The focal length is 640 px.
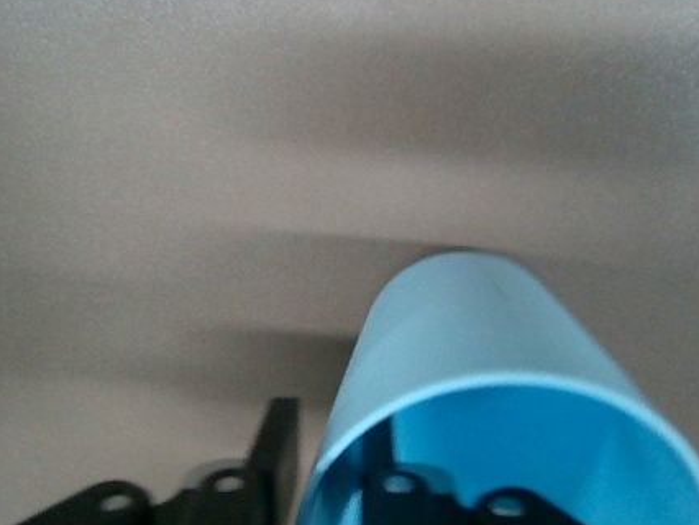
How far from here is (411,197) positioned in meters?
0.179

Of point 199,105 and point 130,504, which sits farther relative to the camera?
point 199,105

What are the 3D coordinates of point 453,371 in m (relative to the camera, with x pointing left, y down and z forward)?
(-0.018, 0.018, 0.109)

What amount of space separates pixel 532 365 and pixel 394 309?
5.3 centimetres

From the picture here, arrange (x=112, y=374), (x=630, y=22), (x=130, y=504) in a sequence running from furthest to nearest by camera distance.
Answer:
(x=112, y=374) → (x=630, y=22) → (x=130, y=504)

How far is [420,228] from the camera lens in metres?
0.182

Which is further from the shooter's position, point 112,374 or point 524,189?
point 112,374

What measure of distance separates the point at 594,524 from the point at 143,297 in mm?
138

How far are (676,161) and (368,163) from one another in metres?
0.085

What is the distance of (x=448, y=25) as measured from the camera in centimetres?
16.0

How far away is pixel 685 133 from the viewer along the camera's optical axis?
167mm

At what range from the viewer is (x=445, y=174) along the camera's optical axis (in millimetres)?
176

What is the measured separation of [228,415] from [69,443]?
2.24 inches

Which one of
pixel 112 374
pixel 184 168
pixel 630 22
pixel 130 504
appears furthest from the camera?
pixel 112 374

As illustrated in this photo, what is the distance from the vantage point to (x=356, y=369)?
14.1 centimetres

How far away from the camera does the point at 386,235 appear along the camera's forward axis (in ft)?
0.603

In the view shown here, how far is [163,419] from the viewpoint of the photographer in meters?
0.214

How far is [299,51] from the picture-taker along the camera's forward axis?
16.5 centimetres

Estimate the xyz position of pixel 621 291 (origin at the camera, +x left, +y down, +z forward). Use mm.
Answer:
(-80, 8, 186)

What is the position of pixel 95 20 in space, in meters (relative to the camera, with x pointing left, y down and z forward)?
(0.067, -0.064, 0.166)

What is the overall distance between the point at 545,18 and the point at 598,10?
13 millimetres
